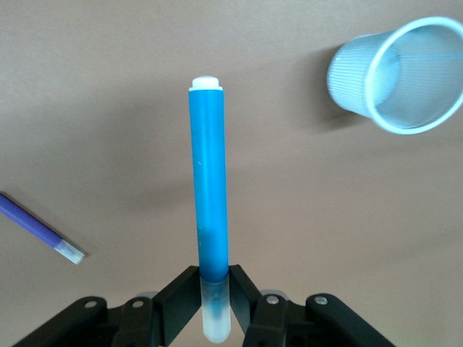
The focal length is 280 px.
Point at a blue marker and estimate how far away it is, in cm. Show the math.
Position in the image: (206, 93)
Edges: (196, 210), (226, 208)
Size in pixels = sqrt((226 - 196)^2 + (210 - 208)^2) = 30 px
True size: about 1.4 cm
Depth = focal length * true size / size in pixels = 280 * 1.4 / 30 = 13.1 cm
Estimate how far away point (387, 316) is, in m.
0.47
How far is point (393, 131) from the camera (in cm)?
23.6
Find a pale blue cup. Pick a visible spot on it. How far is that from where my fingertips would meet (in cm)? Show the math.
Where the fingertips would meet: at (214, 276), depth: about 16.4 cm
Pale blue cup: at (399, 77), depth: about 30.6 cm
Ahead = object depth - fingertip depth = 30.6 - 16.4 = 14.2 cm
Right of the fingertips: about 19.5 cm
Down from the fingertips: about -16.7 cm
Distance = sqrt(ahead^2 + right^2 + down^2) = sqrt(14.2^2 + 19.5^2 + (-16.7)^2) = 29.3 cm
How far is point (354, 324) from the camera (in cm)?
9.4
